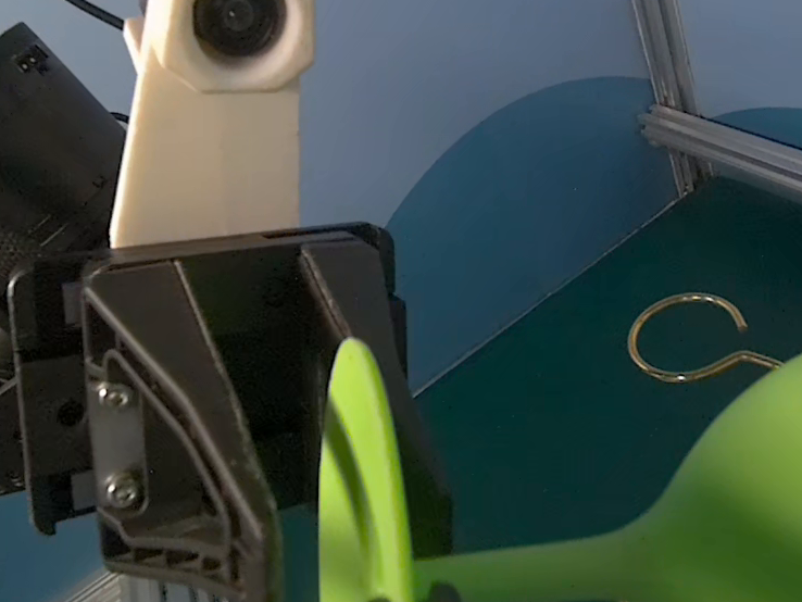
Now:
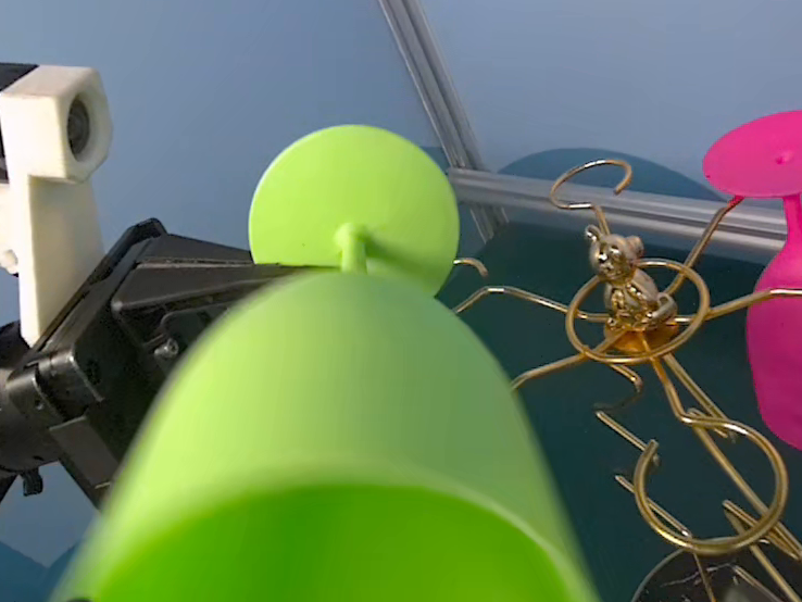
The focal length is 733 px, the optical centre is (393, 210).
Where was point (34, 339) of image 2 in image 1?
moved
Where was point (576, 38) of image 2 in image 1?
out of view
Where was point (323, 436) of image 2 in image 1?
moved
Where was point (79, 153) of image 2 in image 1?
moved
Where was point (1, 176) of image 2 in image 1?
moved
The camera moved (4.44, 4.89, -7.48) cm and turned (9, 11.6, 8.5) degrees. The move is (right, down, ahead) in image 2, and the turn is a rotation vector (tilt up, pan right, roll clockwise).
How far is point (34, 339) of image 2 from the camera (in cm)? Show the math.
Same point in image 1: it moved, so can't triangulate
Depth by eye: about 25.4 cm
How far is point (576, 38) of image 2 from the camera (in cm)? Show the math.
Same point in image 1: out of view, so can't triangulate
Depth by eye: about 77.6 cm
